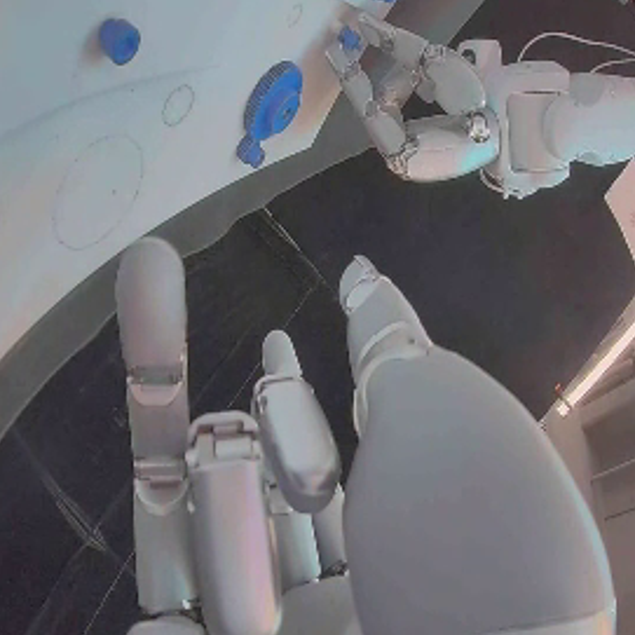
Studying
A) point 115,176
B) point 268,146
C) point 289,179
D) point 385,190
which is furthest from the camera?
point 385,190

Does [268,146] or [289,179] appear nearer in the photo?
[268,146]

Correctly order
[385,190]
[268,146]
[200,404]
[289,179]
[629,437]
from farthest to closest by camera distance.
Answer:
[629,437] > [385,190] > [200,404] > [289,179] > [268,146]

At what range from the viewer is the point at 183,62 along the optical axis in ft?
0.529

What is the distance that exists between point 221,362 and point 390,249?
55.9cm

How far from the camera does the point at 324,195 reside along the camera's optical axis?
96.2cm

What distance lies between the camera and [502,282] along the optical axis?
2.979ft

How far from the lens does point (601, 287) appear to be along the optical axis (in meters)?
0.828

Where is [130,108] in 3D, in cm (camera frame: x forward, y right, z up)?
(15.3, -10.6, 9.5)

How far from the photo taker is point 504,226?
0.874 m

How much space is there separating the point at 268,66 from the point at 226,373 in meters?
0.650

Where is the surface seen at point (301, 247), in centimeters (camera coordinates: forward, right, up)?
(100.4, -5.4, 17.8)

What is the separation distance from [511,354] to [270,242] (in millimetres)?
846

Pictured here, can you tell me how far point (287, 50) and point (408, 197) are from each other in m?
0.753

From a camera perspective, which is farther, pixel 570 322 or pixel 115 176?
pixel 570 322

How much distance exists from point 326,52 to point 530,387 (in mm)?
1093

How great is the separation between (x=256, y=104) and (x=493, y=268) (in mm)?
900

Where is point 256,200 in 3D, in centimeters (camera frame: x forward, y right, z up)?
(40.3, -8.0, 12.1)

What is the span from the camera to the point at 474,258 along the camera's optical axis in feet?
2.998

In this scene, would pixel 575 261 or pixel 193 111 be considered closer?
pixel 193 111

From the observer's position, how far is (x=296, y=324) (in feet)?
3.069

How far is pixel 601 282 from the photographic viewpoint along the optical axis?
2.707ft

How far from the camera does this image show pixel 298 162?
44.2 cm
